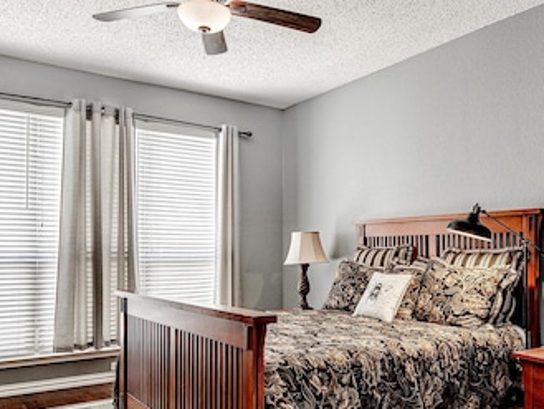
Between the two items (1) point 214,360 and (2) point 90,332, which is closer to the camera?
(1) point 214,360

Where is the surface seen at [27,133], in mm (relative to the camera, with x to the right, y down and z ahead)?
(-1926, -549, 4471)

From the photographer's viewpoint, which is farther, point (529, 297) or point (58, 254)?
point (58, 254)

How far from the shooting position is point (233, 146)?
212 inches

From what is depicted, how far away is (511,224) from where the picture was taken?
3.37 meters

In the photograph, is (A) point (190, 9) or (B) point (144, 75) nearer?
(A) point (190, 9)

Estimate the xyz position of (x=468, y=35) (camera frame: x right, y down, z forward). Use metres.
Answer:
(1.38, -1.17, 3.84)

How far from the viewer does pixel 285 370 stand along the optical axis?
212 centimetres

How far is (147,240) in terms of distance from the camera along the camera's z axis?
4915 mm

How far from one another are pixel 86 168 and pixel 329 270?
232cm

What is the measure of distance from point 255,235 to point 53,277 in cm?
197

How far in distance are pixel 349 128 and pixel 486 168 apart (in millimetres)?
1565

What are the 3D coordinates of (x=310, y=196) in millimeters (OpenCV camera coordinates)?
(386, -74, 5436)

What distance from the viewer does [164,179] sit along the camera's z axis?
199 inches

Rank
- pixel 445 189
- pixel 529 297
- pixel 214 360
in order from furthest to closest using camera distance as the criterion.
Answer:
pixel 445 189, pixel 529 297, pixel 214 360

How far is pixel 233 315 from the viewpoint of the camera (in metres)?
2.02

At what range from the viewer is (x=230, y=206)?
5.29 metres

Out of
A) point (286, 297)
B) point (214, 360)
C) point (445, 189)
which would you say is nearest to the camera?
point (214, 360)

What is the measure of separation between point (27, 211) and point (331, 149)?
267 cm

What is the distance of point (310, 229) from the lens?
5.42 m

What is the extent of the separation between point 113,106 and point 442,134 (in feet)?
9.03

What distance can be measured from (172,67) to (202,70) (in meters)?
0.25

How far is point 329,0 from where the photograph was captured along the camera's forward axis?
3.37 m
